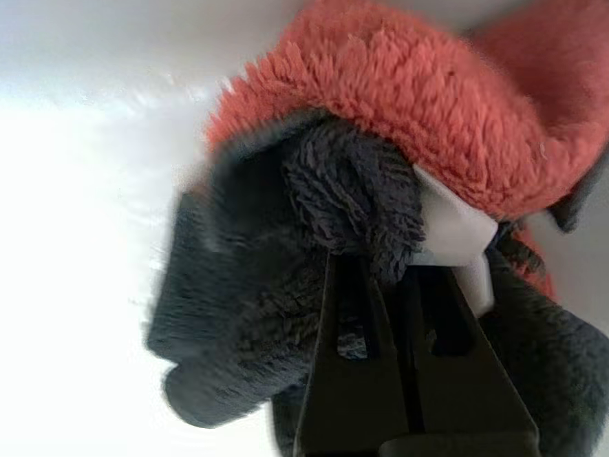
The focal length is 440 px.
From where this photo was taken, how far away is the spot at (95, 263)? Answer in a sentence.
I'd estimate 0.185 m.
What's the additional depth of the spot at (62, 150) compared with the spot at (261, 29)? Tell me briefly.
Approximately 0.024 m.
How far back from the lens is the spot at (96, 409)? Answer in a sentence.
That's 0.203 m.
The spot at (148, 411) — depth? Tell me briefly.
Maybe 0.207 m.
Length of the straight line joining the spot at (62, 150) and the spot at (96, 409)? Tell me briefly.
Looks like 0.113 m.
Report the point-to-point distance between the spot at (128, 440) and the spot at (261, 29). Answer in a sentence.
They're about 0.186 m apart.
